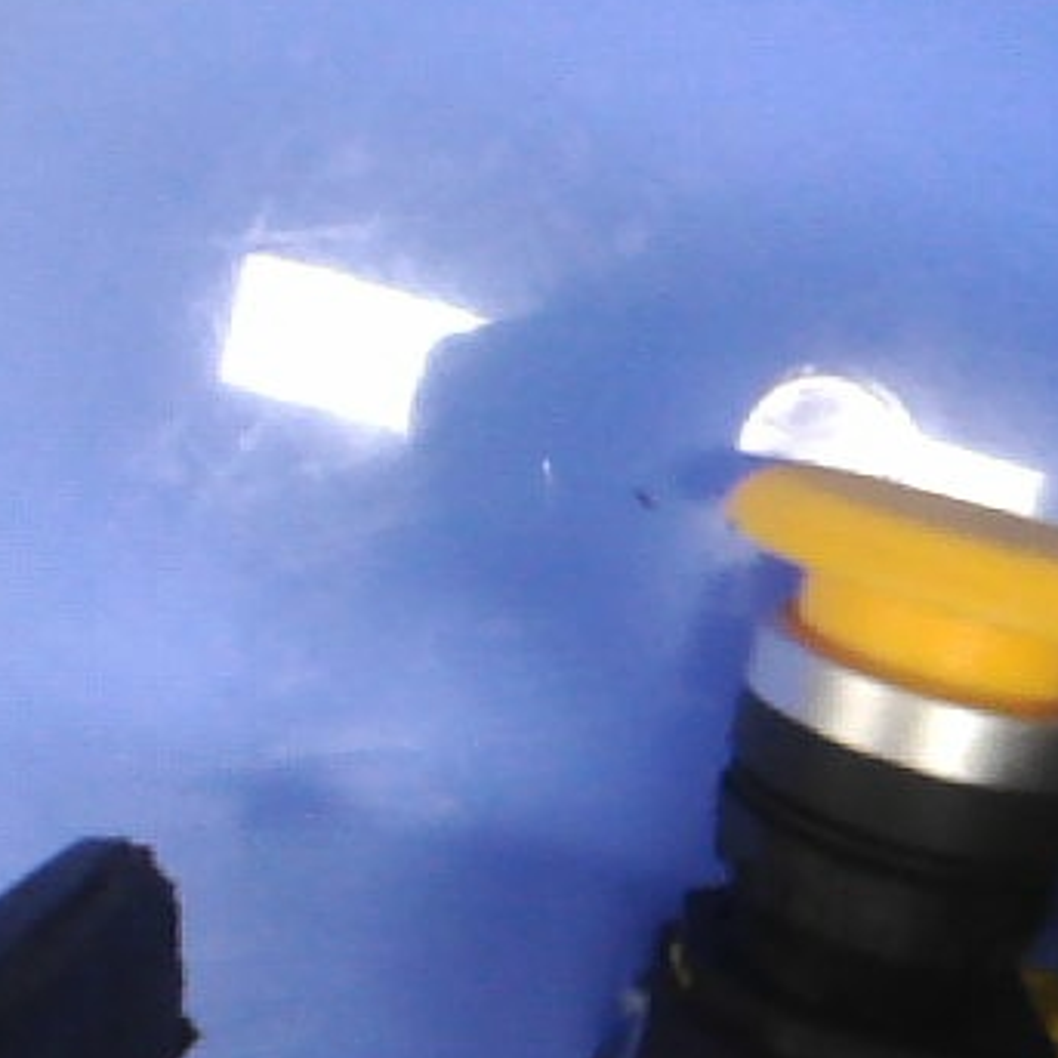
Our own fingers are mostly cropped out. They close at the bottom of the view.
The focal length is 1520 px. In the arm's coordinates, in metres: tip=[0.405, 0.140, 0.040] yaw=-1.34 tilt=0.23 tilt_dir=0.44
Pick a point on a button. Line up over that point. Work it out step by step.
Button: pixel (889, 926)
Spot straight below the gripper: (625, 980)
Error right in the image ≈ 0.020 m
Error up in the image ≈ 0.009 m
Image right, in the arm's axes = (cos(yaw), sin(yaw)) = (cos(-1.34), sin(-1.34)) = (0.229, -0.973)
Image up, in the arm's axes = (-sin(yaw), cos(yaw)) = (0.973, 0.229)
Move = error right × image right + error up × image up = 0.020 × (0.229, -0.973) + 0.009 × (0.973, 0.229) = (0.013, -0.017) m
Goal = tip + move = (0.405, 0.140) + (0.013, -0.017) = (0.418, 0.123) m
Length of the move = √(0.013² + (-0.017)²) = 0.021 m
Lined up before the move (within 0.02 m)? 0.021 ≥ 0.02, so no
